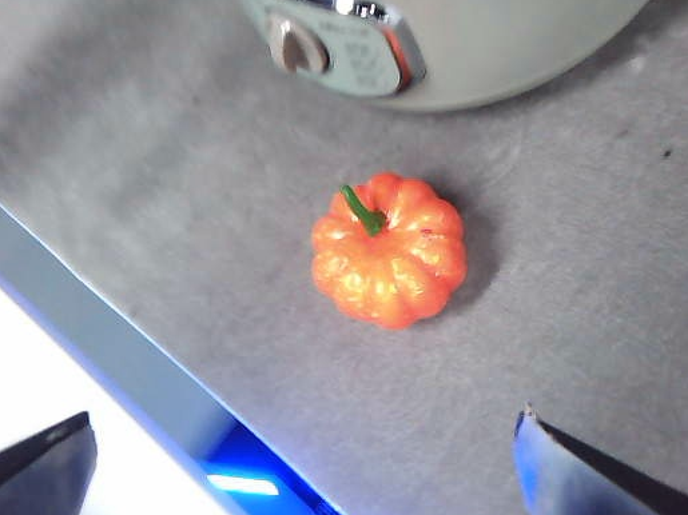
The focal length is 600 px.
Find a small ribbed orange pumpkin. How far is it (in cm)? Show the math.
Pixel: (388, 250)
Opposite edges: (343, 313), (433, 192)
Size in the image = √((433 − 343)² + (313 − 192)²) = 151 px
Real size ≈ 7.7 cm
Depth = focal length × real size ÷ size in the image = 600 × 7.7 ÷ 151 = 30.6 cm
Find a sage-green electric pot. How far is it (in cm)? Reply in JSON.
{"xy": [498, 40], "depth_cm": 27.6}
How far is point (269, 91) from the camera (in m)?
0.412
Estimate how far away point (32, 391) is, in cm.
42.1
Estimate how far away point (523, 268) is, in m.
0.326
